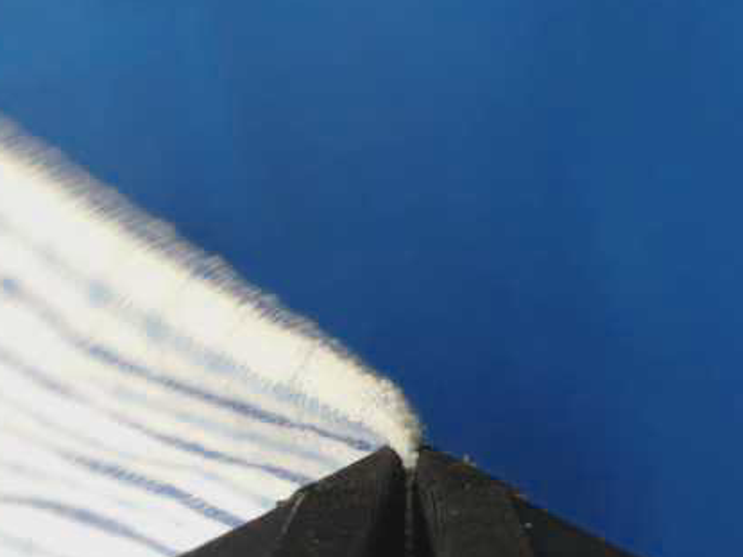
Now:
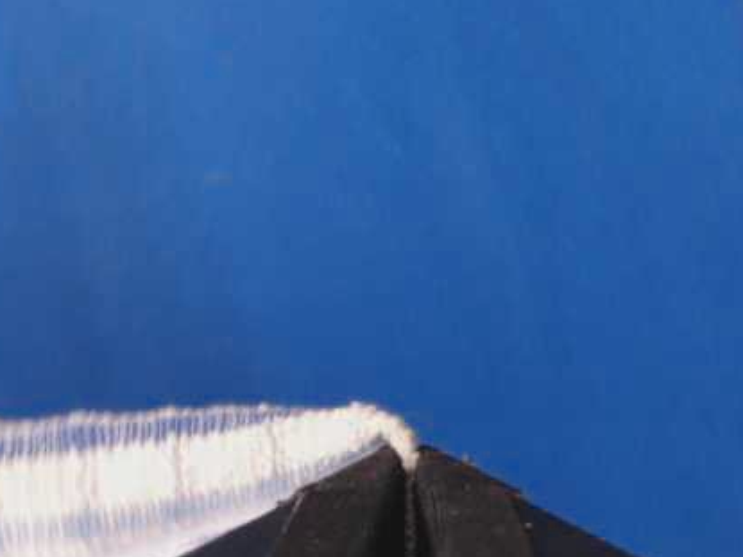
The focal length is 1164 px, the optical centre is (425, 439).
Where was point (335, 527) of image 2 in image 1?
on the gripper
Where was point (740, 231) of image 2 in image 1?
out of view
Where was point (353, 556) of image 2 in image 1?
on the gripper
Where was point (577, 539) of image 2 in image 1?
on the gripper
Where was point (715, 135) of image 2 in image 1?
out of view
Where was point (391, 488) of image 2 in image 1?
on the gripper
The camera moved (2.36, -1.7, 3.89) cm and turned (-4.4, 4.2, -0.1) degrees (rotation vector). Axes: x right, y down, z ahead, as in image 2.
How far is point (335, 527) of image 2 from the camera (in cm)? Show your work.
Match in image 1: it moves with the camera, so can't triangulate
Depth ≈ 11.5 cm
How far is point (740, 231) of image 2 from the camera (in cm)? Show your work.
Match in image 1: out of view, so can't triangulate
Depth ≈ 32.7 cm
